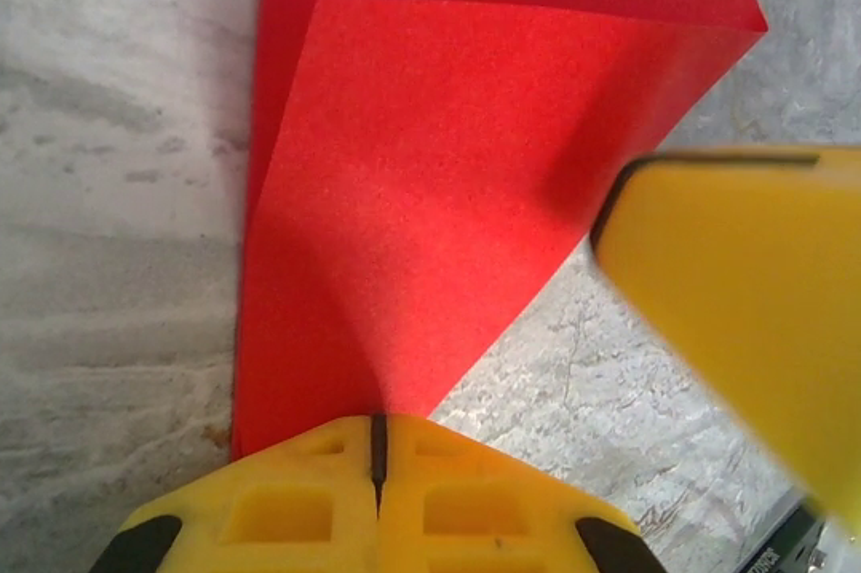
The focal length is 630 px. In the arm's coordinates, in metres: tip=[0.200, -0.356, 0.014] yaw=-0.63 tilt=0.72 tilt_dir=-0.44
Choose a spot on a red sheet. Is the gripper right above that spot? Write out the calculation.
Red sheet: pixel (495, 11)
Where the gripper would land: (372, 449)
Error right in the image ≈ 0.020 m
Error up in the image ≈ 0.062 m
Image right, in the arm's axes = (cos(yaw), sin(yaw)) = (cos(-0.63), sin(-0.63)) = (0.808, -0.589)
Image up, in the arm's axes = (-sin(yaw), cos(yaw)) = (0.589, 0.808)
Move = error right × image right + error up × image up = 0.020 × (0.808, -0.589) + 0.062 × (0.589, 0.808) = (0.053, 0.038) m
Goal = tip + move = (0.200, -0.356) + (0.053, 0.038) = (0.253, -0.318) m
Length of the move = √(0.053² + 0.038²) = 0.065 m
Lined up (within 0.02 m)? 0.065 ≥ 0.02, so no
